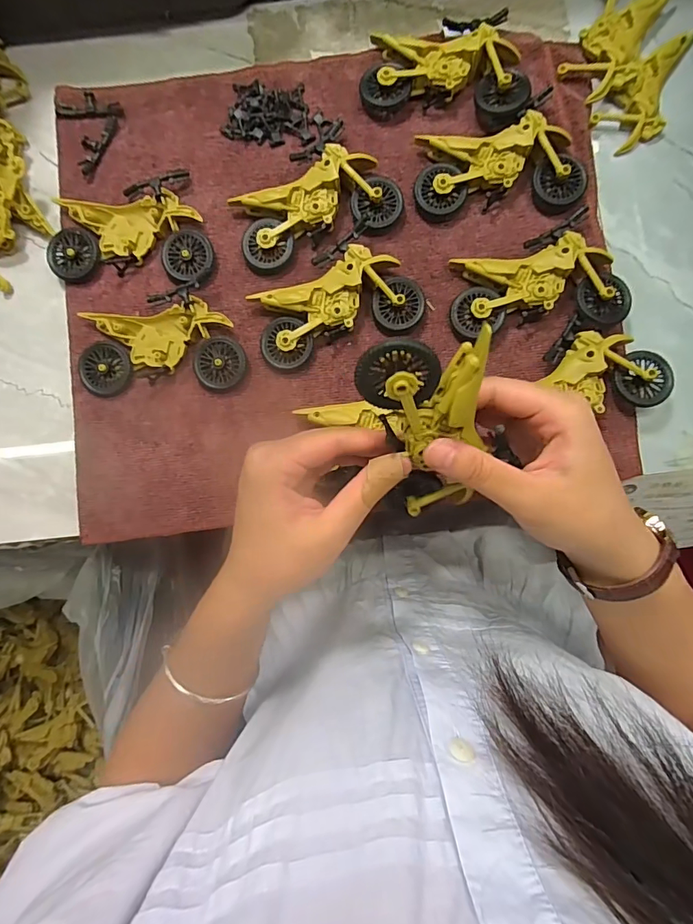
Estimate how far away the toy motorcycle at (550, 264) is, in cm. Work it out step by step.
Edge pixels: (450, 307), (630, 306)
Physical size ~ 12.5 cm
Size in pixels = sqrt((630 - 450)**2 + (307 - 306)**2) = 180 px
Focal length ~ 440 px
Depth = focal length * physical size / size in pixels = 440 * 12.5 / 180 = 30.6 cm
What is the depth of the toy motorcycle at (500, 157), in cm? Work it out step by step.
Edge pixels: (413, 186), (586, 175)
Physical size ~ 12.2 cm
Size in pixels = sqrt((586 - 413)**2 + (186 - 175)**2) = 173 px
Depth = focal length * physical size / size in pixels = 440 * 12.2 / 173 = 31.0 cm
